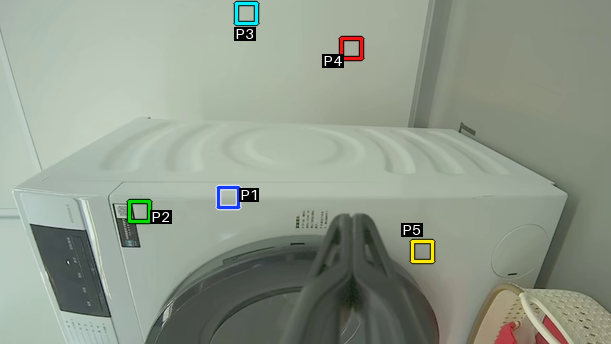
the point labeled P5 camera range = 0.401 m
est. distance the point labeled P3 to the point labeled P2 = 0.550 m
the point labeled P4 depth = 0.824 m
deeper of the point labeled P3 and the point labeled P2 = The point labeled P3
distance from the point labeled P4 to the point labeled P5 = 0.577 m
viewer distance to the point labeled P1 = 0.359 m
